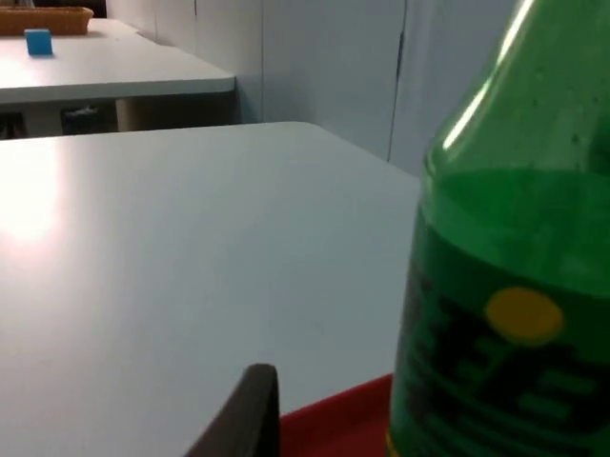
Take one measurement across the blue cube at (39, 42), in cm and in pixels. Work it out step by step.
Actual size ≈ 5.1 cm
Edge pixels: (27, 42), (50, 42)
Size in the image = 50 - 27 = 23 px
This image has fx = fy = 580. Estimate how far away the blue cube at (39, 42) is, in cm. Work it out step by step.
Distance from the camera = focal length · actual size / size in the image = 580 · 5.1 / 23 = 128.6 cm
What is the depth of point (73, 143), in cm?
69.5
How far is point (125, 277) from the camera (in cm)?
39.9
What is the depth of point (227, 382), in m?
0.300
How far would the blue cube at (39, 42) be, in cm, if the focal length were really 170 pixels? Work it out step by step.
Distance from the camera = focal length · actual size / size in the image = 170 · 5.1 / 23 = 37.7 cm
